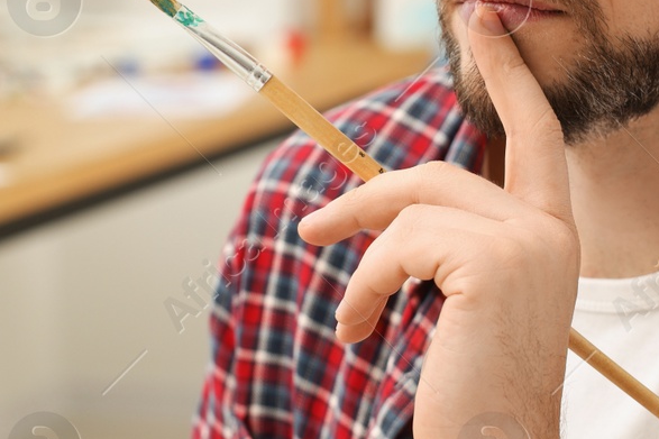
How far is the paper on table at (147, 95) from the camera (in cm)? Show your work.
Endpoints: (66, 101), (253, 93)
Real size ≈ 33.4 cm
Size in the image = √((253 - 66)² + (101 - 93)²) = 187 px
Focal length ≈ 1670 px
Depth = focal length × real size / size in the image = 1670 × 33.4 / 187 = 298.3 cm
